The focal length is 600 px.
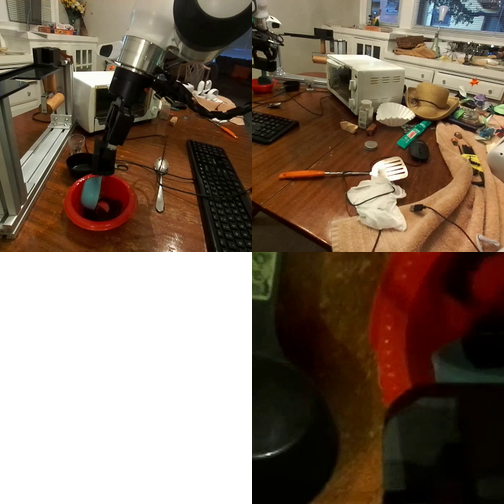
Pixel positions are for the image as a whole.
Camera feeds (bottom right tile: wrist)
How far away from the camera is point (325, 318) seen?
0.278 metres

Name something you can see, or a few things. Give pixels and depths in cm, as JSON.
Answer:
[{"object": "handle", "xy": [253, 323], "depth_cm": 23.4}]

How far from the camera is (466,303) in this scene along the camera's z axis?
10.77 inches

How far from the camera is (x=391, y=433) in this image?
6.80 inches

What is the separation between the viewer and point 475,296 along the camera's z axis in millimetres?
272

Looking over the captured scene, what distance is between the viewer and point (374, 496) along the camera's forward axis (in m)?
0.338

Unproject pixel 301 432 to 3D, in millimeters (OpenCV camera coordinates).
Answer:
(-36, 27, 300)

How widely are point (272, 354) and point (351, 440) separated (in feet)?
0.289

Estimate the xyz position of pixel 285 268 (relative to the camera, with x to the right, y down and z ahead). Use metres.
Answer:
(-0.038, -0.045, 0.264)

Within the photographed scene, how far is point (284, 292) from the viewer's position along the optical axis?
0.884 feet

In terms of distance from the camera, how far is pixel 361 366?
292 mm

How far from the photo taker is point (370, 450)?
318 mm
